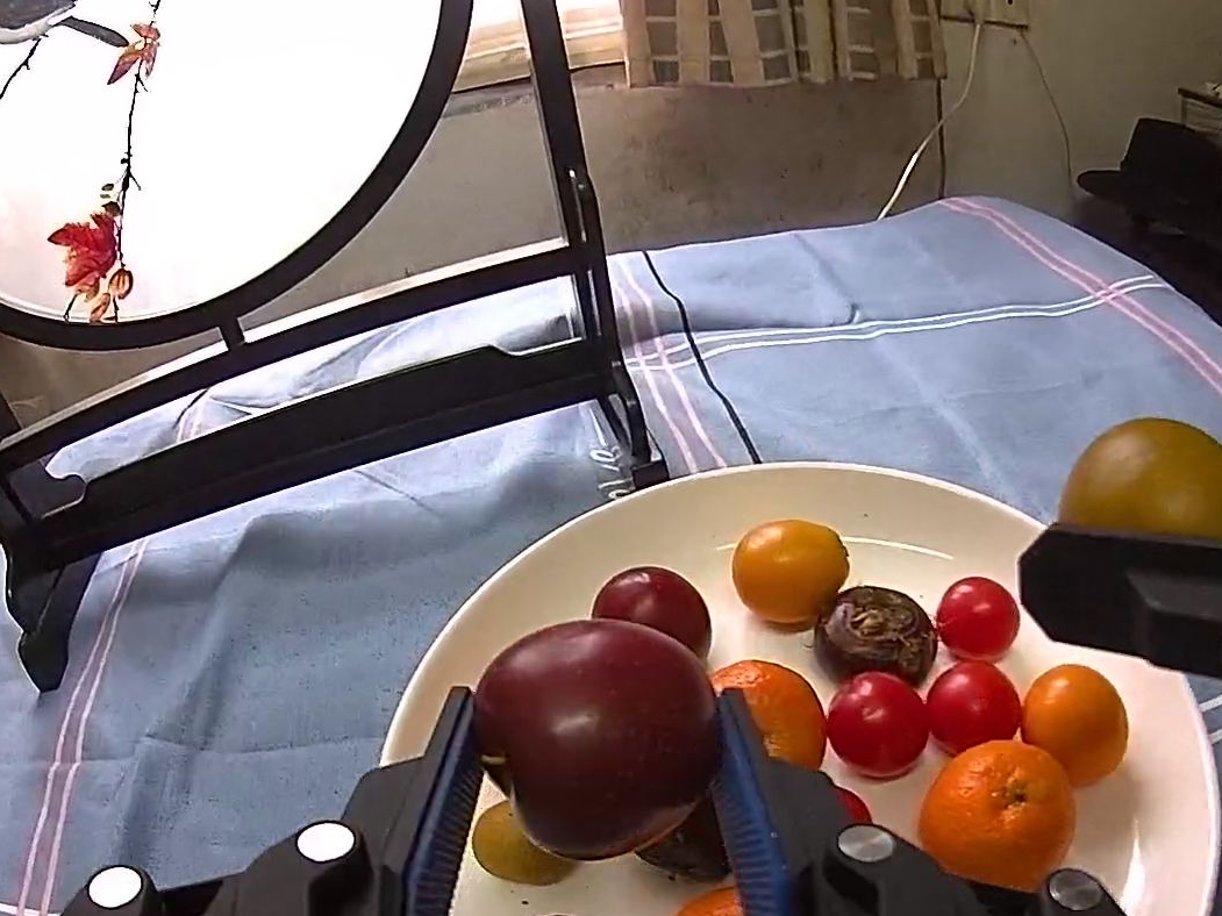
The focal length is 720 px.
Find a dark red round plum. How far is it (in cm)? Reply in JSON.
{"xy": [593, 720], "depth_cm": 9.6}
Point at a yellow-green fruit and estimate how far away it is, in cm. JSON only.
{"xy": [1149, 473], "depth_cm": 8.3}
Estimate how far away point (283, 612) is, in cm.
30.9
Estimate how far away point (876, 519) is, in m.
0.269
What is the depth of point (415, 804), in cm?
8.5
